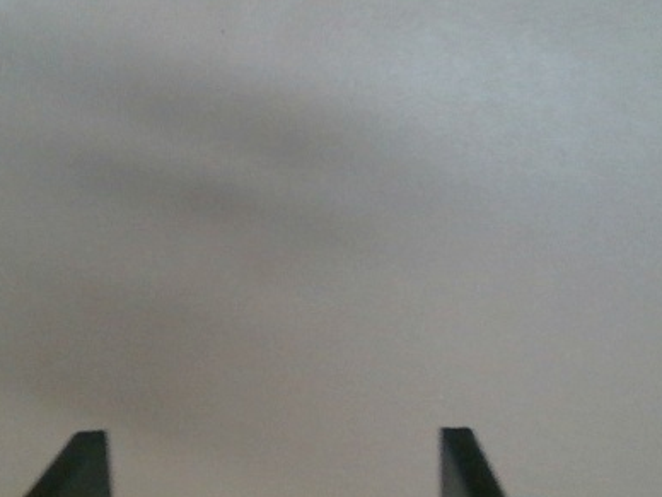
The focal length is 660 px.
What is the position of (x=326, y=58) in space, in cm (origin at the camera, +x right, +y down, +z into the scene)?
(-0.3, -14.8, 50.8)

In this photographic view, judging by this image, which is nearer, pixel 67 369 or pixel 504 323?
pixel 504 323

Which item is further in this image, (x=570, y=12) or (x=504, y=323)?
(x=504, y=323)

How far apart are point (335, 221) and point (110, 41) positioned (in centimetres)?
23.2

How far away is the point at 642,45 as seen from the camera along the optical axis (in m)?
0.487

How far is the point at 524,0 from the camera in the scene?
0.486 m

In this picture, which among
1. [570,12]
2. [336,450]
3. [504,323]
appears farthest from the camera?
[336,450]

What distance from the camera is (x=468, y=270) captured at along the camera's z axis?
21.17 inches

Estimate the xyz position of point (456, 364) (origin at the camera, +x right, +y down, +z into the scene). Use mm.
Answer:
(104, 96, 557)

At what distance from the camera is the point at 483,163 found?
51.7 centimetres

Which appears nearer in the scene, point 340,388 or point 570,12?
point 570,12

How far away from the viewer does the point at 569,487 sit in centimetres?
57.4

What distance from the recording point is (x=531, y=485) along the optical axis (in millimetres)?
576

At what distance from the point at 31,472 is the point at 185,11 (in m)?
0.437

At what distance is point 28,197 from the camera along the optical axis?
0.554 meters

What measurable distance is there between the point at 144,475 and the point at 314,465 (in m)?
0.156

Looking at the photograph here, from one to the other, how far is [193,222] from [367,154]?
0.155 meters

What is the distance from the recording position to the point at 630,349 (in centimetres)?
54.2

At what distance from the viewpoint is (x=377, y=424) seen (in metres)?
0.575

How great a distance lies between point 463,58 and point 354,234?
16.2cm

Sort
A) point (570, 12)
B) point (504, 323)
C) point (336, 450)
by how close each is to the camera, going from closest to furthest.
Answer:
point (570, 12), point (504, 323), point (336, 450)

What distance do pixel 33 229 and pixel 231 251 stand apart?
0.173 m

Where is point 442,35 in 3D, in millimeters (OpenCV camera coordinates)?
(85, -163, 496)
